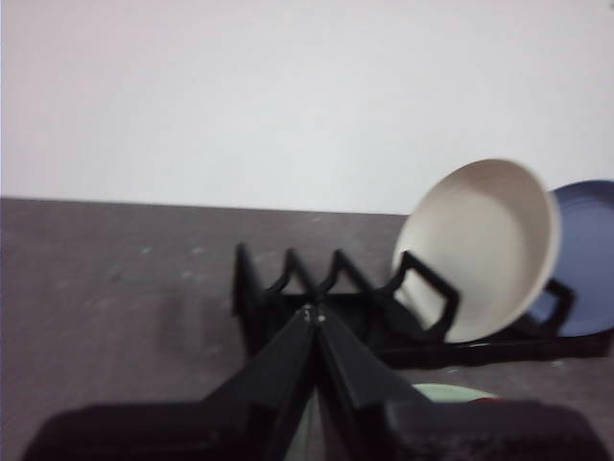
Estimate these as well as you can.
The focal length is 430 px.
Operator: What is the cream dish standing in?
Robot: A black rack
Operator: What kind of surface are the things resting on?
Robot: They are on a dark, speckled surface in front of a plain white wall.
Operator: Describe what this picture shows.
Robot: A black rack holds a cream dish and a blue dish upright, with part of a pale green item visible behind the dark gripper in the foreground.
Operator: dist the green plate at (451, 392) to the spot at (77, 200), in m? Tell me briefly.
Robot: Estimated: 0.624 meters.
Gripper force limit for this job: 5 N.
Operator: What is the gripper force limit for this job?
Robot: The gripper force limit is 5 N.
